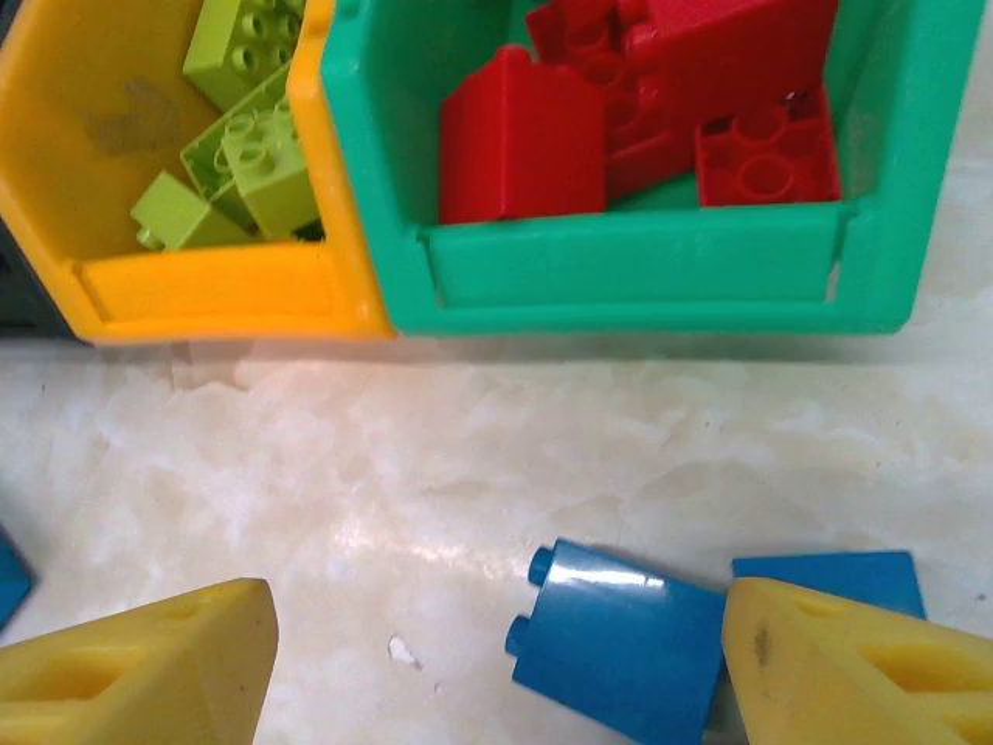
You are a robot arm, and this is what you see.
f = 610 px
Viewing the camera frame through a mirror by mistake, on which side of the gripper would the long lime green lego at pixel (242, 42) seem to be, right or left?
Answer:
Right
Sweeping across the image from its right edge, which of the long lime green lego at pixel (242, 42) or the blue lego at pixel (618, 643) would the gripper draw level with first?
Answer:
The blue lego
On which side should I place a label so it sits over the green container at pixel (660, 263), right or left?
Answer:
Right
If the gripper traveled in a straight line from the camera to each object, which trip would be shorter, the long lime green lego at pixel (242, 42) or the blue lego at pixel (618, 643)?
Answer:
The blue lego
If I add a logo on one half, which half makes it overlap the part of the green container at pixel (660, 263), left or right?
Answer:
Right
